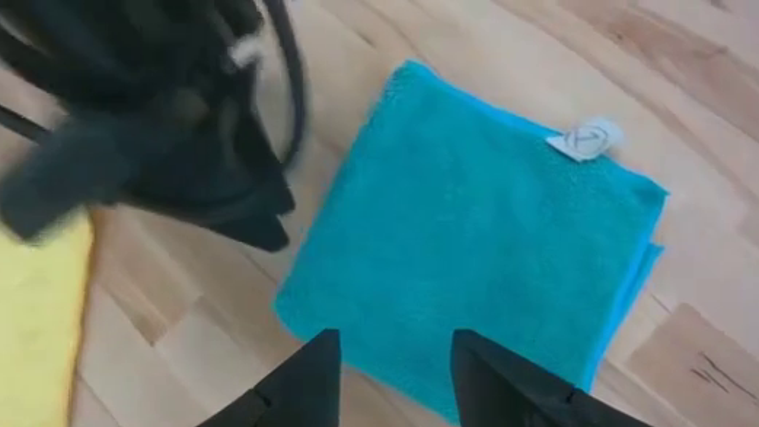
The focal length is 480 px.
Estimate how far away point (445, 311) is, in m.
0.245
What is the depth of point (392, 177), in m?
0.259
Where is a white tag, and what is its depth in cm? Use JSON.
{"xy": [583, 139], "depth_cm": 24.8}
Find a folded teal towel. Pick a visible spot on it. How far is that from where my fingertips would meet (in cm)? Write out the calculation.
Where the fingertips would meet: pixel (397, 346), depth ≈ 10.9 cm
Folded teal towel: pixel (468, 263), depth ≈ 24.7 cm
Forward = object depth - fingertip depth = 24.7 - 10.9 = 13.8 cm
Right of the fingertips ≈ 5.0 cm
Down from the fingertips ≈ -2.0 cm
Total distance = √(forward² + right² + down²) = √(13.8² + 5.0² + (-2.0)²) = 14.8 cm
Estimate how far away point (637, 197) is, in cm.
23.9
